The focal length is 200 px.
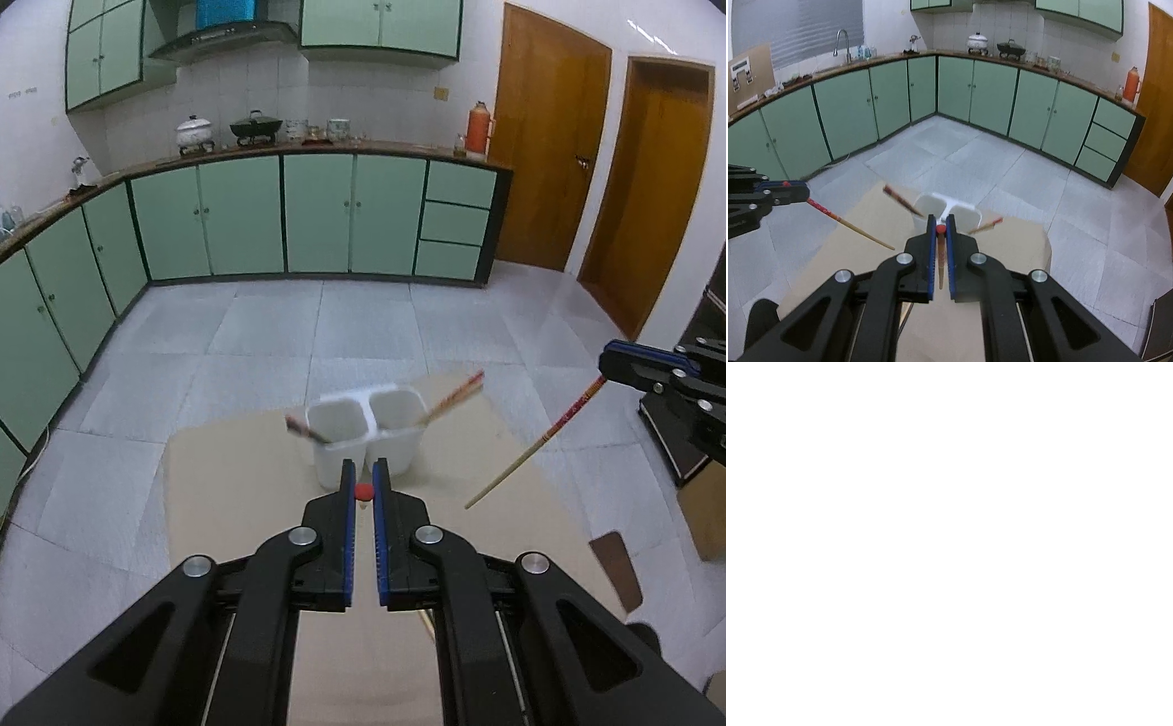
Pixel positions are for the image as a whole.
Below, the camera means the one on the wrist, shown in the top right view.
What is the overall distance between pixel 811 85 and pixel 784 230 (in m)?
1.056

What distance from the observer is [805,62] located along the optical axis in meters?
1.222

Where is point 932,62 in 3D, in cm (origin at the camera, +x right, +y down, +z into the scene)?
(-18.4, -130.0, 189.3)

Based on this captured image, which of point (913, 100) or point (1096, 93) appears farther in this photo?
point (913, 100)

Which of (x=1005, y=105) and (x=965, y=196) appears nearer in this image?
(x=965, y=196)

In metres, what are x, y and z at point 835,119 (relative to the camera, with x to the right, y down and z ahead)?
(-0.921, -0.489, 1.334)

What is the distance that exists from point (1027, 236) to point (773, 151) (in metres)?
1.628

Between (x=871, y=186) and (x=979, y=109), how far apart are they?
1319 mm

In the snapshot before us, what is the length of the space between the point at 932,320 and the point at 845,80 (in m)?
1.593

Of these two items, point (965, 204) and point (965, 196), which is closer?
point (965, 204)

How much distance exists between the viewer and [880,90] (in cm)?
153.5

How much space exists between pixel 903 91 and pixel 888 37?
33.37 inches

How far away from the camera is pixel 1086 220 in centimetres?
119.3

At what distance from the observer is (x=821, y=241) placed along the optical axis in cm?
98.2

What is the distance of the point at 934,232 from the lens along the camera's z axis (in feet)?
0.368

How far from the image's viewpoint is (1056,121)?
1.499 metres

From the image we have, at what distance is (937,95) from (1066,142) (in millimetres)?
1535

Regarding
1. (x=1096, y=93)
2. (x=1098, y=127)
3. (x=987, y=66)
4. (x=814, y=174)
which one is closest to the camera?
(x=1096, y=93)

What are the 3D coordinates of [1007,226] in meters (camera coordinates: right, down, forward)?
(0.169, 0.135, 0.553)

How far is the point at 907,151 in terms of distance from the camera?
5.738 feet

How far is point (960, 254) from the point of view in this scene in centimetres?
9.1

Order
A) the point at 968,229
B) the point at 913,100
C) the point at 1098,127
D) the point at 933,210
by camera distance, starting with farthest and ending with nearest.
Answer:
1. the point at 913,100
2. the point at 1098,127
3. the point at 933,210
4. the point at 968,229

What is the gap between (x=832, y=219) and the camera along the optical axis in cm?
111.8
